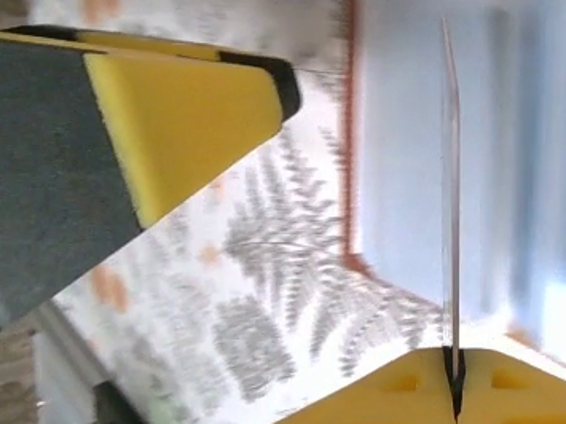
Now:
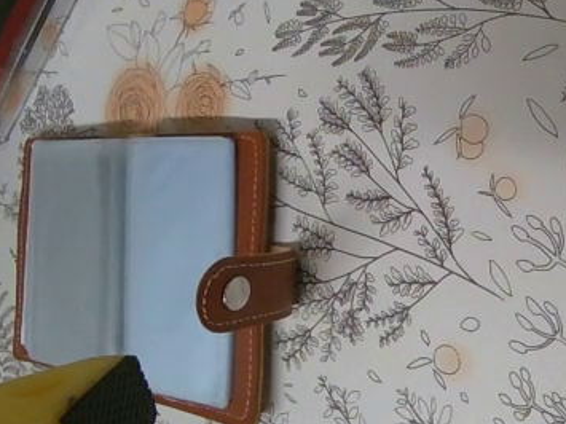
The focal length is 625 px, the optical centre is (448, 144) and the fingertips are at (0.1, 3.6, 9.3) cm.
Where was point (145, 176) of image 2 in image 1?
out of view
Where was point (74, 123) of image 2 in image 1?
out of view
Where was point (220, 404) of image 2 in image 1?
out of view
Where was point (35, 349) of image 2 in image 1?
[383, 267]
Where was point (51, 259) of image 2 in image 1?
[401, 151]
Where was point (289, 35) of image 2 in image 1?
out of view
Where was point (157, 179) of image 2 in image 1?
out of view
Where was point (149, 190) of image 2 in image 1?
out of view
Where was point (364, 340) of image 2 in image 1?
out of view
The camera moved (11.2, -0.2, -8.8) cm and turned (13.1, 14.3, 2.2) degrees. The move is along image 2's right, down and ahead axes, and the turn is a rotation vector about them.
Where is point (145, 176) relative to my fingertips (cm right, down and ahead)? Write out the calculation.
In image 1: out of view, so can't triangulate
Depth ≈ 24.1 cm
Right of the camera = (x - centre x) * depth / focal length = (145 - 448) * 24.1 / 625 = -11.7 cm
Down from the camera = (y - centre y) * depth / focal length = (176 - 144) * 24.1 / 625 = 1.2 cm
From the fingertips = (right, down, depth) - fingertips = (-11.7, 1.2, 24.1) - (0.1, 3.6, 9.3) = (-11.8, -2.4, 14.8) cm
Would closing now pinch that exact spot? no
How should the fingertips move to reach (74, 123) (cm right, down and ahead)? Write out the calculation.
In image 1: out of view, so can't triangulate
Depth ≈ 28.5 cm
Right of the camera ≈ -17.3 cm
Down from the camera ≈ -1.0 cm
From the fingertips = (right, down, depth) - fingertips = (-17.3, -1.0, 28.5) - (0.1, 3.6, 9.3) = (-17.4, -4.6, 19.2) cm
Would closing now pinch that exact spot? no
